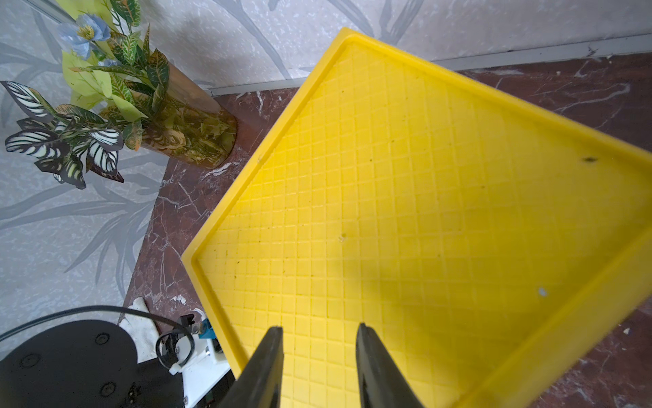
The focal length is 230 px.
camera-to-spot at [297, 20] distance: 37.7 centimetres
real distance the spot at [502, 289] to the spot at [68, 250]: 82.0 centimetres
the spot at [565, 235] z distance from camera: 9.8 centimetres
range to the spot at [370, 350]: 7.8 centimetres
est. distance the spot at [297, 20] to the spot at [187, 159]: 34.0 centimetres
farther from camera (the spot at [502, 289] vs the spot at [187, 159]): the spot at [187, 159]
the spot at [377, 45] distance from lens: 15.2 centimetres
